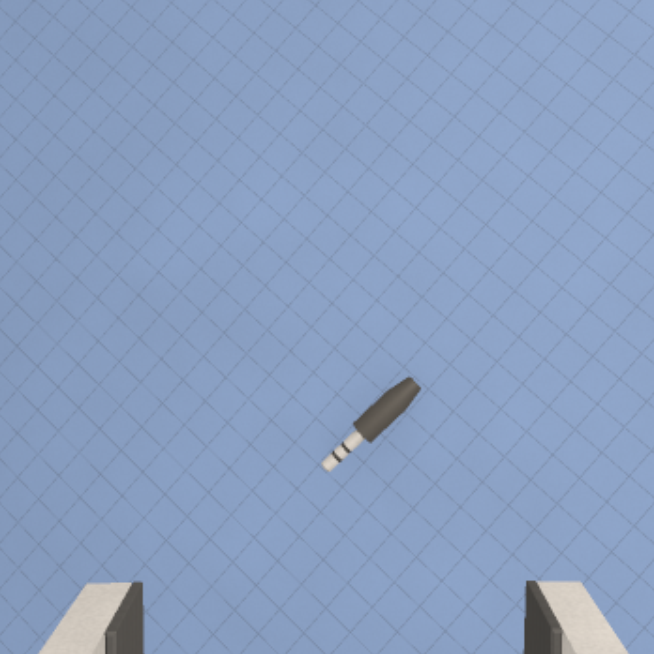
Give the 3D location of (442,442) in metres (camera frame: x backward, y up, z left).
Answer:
(-0.199, -0.031, -0.032)

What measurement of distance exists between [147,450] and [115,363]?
27mm

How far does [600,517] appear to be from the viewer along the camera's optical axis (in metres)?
0.191

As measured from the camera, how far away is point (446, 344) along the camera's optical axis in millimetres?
199

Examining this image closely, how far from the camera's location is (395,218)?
0.203m

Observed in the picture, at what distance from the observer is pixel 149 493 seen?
21.1 centimetres

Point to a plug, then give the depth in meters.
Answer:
[374,420], 0.195 meters

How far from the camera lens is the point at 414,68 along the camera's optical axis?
20.4cm

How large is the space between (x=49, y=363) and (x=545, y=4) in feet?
0.588

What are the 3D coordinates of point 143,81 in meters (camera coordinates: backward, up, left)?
(-0.217, 0.075, 0.056)

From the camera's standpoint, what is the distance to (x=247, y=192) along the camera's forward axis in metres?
0.211

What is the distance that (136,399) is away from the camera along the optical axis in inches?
8.39

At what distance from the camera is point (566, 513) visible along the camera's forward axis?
193 mm
